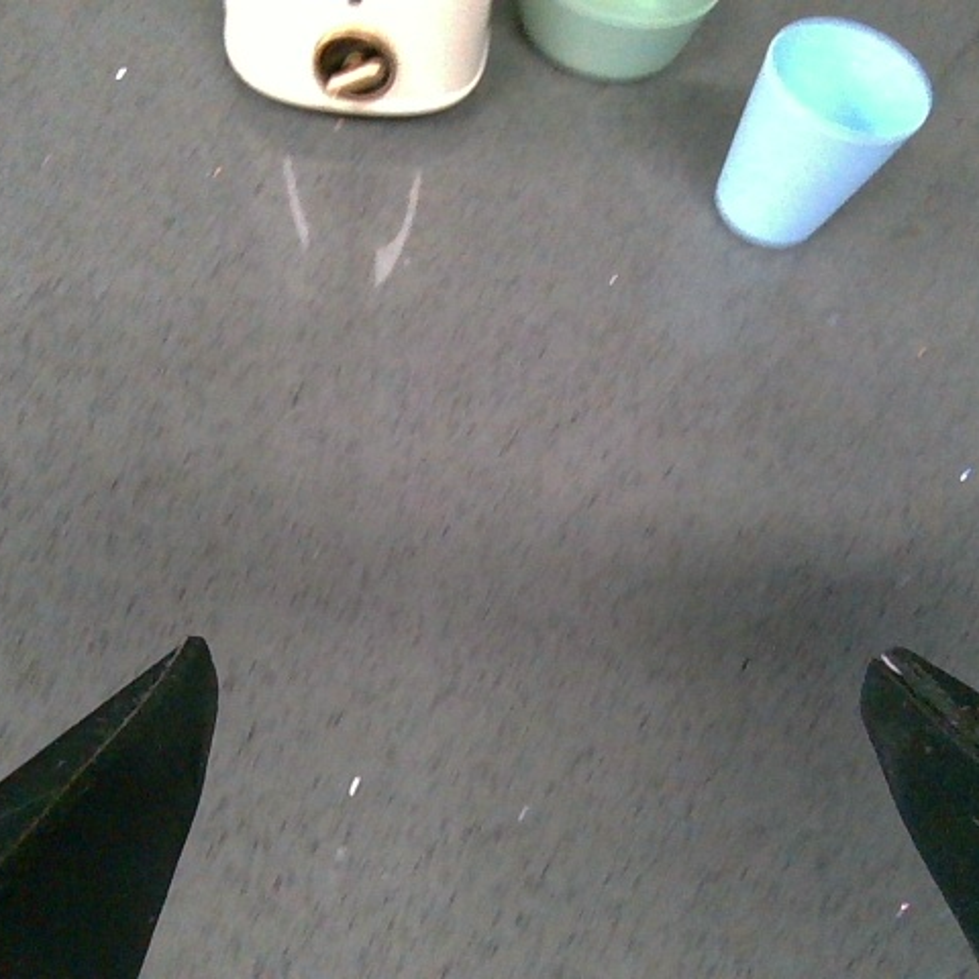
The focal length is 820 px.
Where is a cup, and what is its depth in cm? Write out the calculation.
Pixel: (839, 100)
Edge pixels: (758, 78), (862, 182)
Size in pixels = √((862 − 758)² + (182 − 78)²) = 147 px
True size ≈ 6.6 cm
Distance = focal length × true size ÷ size in pixels = 820 × 6.6 ÷ 147 = 36.8 cm
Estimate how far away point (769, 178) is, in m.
0.384
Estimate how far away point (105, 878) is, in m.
0.076
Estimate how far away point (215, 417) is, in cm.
34.1
